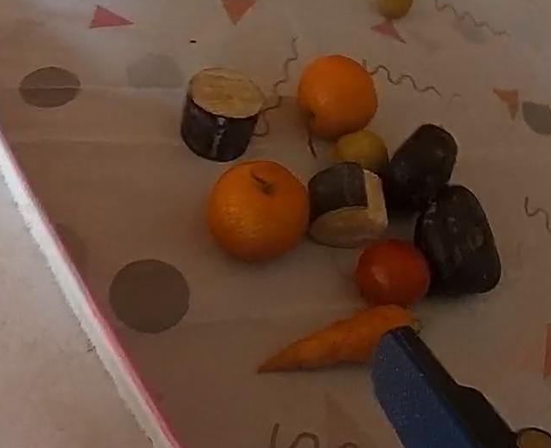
- At what distance from the camera does the surface at x=283, y=445 appear?
- 0.179 metres
- At what distance from the camera does the surface at x=331, y=228 appear?
- 0.219 metres
- At what distance from the camera does the surface at x=139, y=85 appear?
- 0.254 metres
